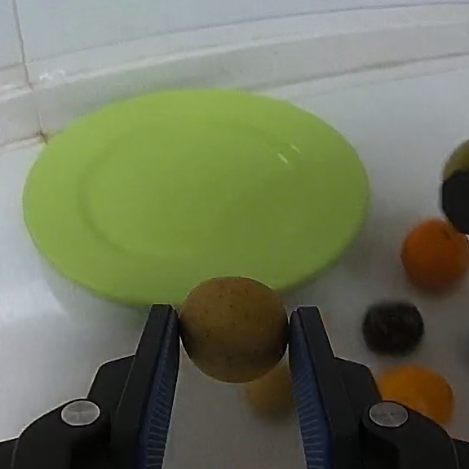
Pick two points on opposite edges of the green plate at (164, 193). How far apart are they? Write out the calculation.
True size: about 21.6 cm
Opposite edges: (25, 218), (365, 171)
Size in pixels = sqrt((365 - 25)^2 + (218 - 171)^2) = 343 px
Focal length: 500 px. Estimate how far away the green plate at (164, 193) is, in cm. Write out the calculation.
Depth = focal length * true size / size in pixels = 500 * 21.6 / 343 = 31.5 cm
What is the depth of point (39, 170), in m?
0.32
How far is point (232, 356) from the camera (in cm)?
11.5
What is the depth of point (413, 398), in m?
0.18
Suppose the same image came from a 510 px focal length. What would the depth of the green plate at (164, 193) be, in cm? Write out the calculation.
Depth = focal length * true size / size in pixels = 510 * 21.6 / 343 = 32.1 cm
